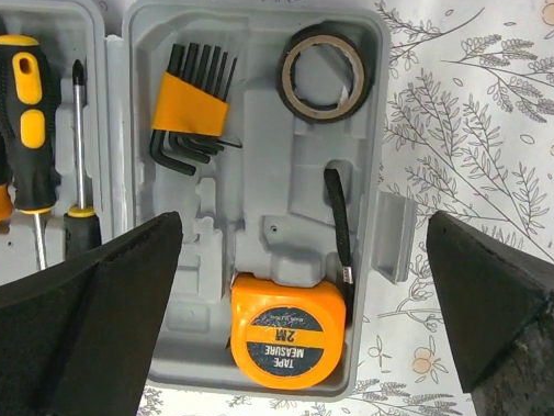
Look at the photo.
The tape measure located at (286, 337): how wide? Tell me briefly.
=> The physical width of the tape measure located at (286, 337) comes out to 0.057 metres.
